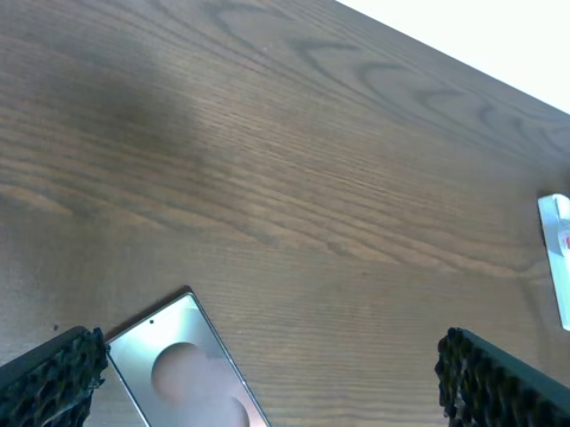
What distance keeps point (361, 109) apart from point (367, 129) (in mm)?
27

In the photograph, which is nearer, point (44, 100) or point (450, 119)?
point (44, 100)

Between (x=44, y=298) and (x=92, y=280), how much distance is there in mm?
33

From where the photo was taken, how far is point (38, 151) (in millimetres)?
296

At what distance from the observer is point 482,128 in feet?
1.997

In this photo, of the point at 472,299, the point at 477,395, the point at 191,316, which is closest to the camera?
the point at 477,395

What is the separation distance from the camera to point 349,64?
497mm

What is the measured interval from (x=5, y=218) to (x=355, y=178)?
13.34 inches

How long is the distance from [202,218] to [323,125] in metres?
0.189

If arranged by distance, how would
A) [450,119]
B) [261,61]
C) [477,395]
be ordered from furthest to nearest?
[450,119]
[261,61]
[477,395]

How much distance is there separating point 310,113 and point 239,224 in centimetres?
16.6

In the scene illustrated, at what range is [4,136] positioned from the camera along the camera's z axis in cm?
28.7

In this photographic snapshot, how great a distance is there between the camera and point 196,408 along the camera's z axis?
0.303m

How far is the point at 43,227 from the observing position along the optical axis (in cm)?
28.4

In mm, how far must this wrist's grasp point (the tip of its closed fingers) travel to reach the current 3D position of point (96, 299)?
241

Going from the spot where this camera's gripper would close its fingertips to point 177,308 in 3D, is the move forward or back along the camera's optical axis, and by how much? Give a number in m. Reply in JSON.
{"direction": "forward", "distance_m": 0.217}

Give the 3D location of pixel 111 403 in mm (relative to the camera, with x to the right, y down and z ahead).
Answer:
(-127, 139, 276)

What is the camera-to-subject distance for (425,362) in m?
0.428

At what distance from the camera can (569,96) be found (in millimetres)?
724

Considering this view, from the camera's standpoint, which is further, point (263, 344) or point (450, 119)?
point (450, 119)

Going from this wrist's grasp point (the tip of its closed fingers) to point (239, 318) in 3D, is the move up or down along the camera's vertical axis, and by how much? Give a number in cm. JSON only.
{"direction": "down", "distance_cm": 5.9}

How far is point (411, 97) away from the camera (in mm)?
541

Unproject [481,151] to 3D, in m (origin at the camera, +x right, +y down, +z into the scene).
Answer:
(0.297, -0.094, 0.590)

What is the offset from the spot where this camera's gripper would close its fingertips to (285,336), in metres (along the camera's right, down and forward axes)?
(0.004, 0.080, 0.261)

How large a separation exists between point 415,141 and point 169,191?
0.339 meters

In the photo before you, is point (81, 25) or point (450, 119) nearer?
point (81, 25)

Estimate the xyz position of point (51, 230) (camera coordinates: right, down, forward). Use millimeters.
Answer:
(-178, 13, 286)
